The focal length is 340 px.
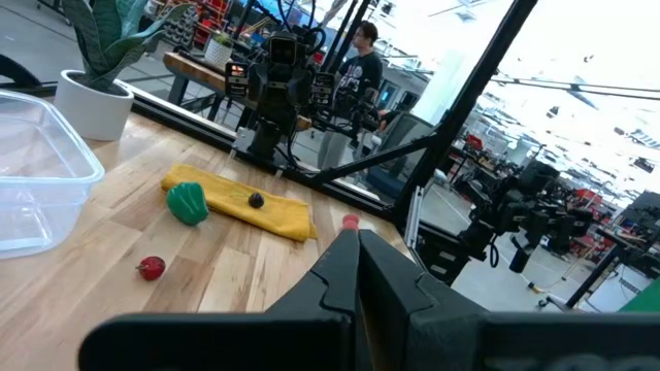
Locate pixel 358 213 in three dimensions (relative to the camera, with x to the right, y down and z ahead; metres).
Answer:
(0.061, 0.058, 0.770)

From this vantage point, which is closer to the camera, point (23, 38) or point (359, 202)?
point (359, 202)

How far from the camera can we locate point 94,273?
11.58 inches

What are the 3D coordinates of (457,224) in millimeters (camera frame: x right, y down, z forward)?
(1615, 459, 4300)

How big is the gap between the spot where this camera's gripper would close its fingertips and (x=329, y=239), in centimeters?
47.6

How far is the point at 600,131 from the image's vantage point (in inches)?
148.64

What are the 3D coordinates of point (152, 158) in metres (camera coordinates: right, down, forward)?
(-0.293, -0.049, 0.541)

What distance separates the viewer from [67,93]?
0.47 meters

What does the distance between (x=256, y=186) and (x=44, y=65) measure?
11.561 ft

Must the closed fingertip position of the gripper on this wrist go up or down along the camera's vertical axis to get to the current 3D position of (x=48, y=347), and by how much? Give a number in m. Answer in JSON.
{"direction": "down", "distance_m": 0.090}

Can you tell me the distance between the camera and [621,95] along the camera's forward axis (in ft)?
11.68

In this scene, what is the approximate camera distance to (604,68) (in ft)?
12.36

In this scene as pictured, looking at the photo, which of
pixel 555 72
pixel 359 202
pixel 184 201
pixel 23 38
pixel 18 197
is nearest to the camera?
pixel 18 197

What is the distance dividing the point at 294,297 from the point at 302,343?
0.03m

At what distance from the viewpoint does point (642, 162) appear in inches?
139.09

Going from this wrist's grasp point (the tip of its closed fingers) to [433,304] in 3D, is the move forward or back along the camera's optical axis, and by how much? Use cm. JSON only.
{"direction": "back", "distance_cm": 5.0}

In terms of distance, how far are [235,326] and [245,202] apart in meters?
0.52

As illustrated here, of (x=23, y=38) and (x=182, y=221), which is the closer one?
(x=182, y=221)

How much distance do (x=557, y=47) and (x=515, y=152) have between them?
4.281ft

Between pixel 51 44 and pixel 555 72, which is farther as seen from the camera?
pixel 555 72

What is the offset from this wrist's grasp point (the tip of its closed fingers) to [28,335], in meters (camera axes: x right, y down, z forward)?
(-0.218, 0.082, 0.117)

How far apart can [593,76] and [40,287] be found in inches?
198.49

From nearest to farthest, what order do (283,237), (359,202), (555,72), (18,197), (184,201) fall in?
(18,197) < (184,201) < (283,237) < (359,202) < (555,72)

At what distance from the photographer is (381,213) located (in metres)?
0.82

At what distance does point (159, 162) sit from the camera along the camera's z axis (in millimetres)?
538

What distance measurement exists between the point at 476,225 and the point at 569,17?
162.02 inches

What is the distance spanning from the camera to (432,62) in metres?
4.15
